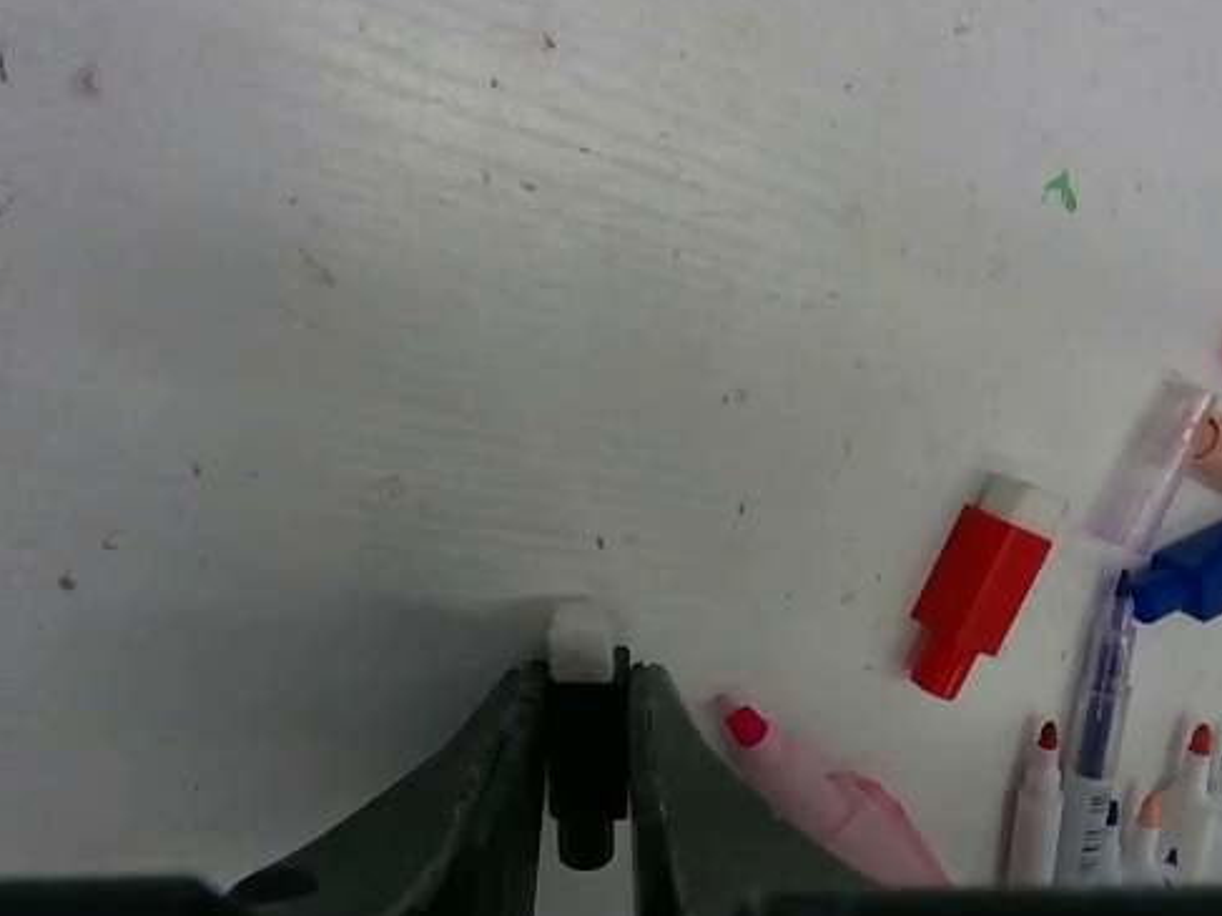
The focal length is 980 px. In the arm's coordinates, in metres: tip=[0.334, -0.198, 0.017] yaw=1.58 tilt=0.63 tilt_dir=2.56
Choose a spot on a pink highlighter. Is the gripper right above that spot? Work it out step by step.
Pink highlighter: pixel (844, 811)
Where the gripper would land: (601, 678)
Error right in the picture ≈ 0.046 m
Error up in the picture ≈ -0.036 m
Picture right, in the arm's axes = (cos(yaw), sin(yaw)) = (cos(1.58), sin(1.58)) = (-0.009, 1.000)
Picture up, in the arm's axes = (-sin(yaw), cos(yaw)) = (-1.000, -0.009)
Move = error right × picture right + error up × picture up = 0.046 × (-0.009, 1.000) + (-0.036) × (-1.000, -0.009) = (0.036, 0.046) m
Target = tip + move = (0.334, -0.198) + (0.036, 0.046) = (0.370, -0.152) m
Distance to move = √(0.036² + 0.046²) = 0.058 m
Lined up (within 0.02 m)? 0.058 ≥ 0.02, so no
